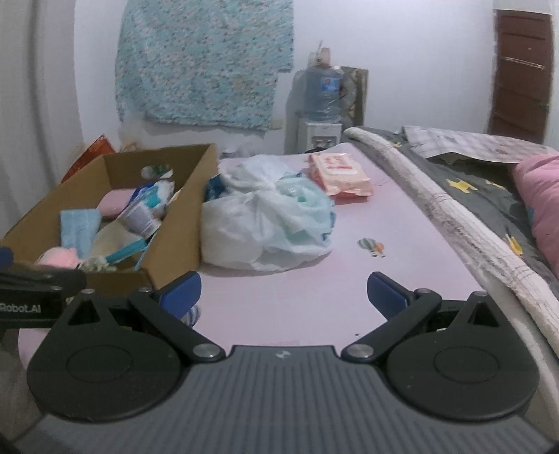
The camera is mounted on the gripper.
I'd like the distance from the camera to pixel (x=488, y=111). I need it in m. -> 2.031
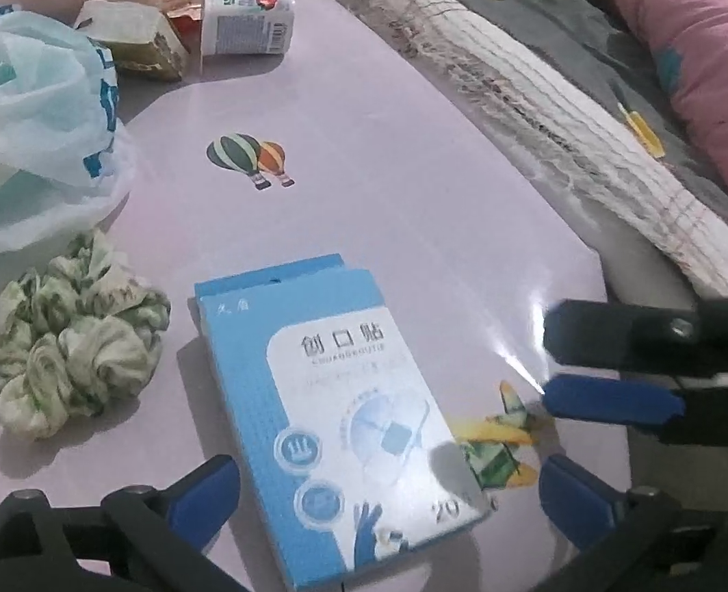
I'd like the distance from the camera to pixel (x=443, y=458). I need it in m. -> 0.166
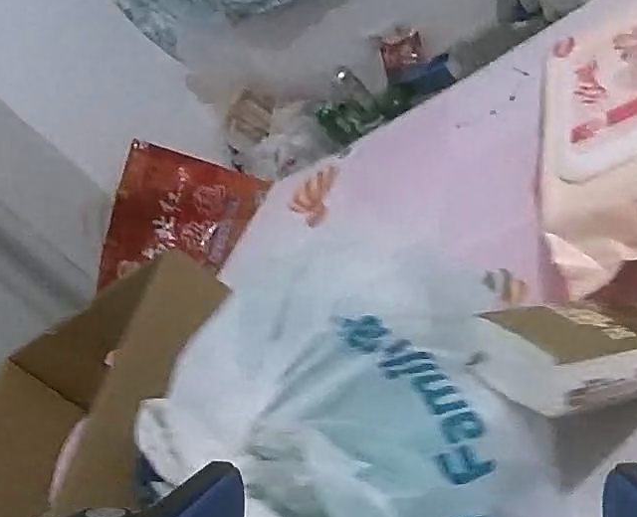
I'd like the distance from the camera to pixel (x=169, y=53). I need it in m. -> 2.171
